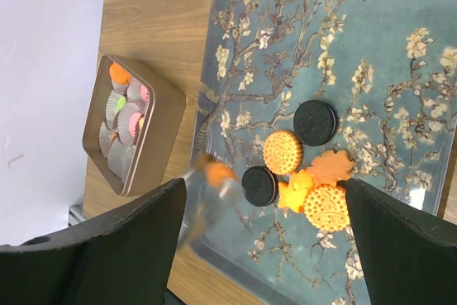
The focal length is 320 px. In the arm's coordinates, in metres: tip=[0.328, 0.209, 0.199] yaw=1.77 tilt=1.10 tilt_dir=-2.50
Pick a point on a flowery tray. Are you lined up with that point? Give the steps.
Flowery tray: at (360, 24)
Spot straight below the gripper: (394, 161)
Offset right in the picture: about -0.027 m
Offset up in the picture: about 0.128 m
Picture right, in the arm's axes = (cos(yaw), sin(yaw)) = (cos(1.77), sin(1.77)) = (-0.198, 0.980)
Picture up, in the arm's axes = (-sin(yaw), cos(yaw)) = (-0.980, -0.198)
Move = offset right * picture right + offset up * picture up = -0.027 * (-0.198, 0.980) + 0.128 * (-0.980, -0.198) = (-0.120, -0.052) m
New position = tip + move = (0.328, 0.209) + (-0.120, -0.052) = (0.208, 0.157) m
Distance to move = sqrt((-0.120)^2 + (-0.052)^2) = 0.131 m
Lined up (within 0.02 m)? 0.131 >= 0.02, so no
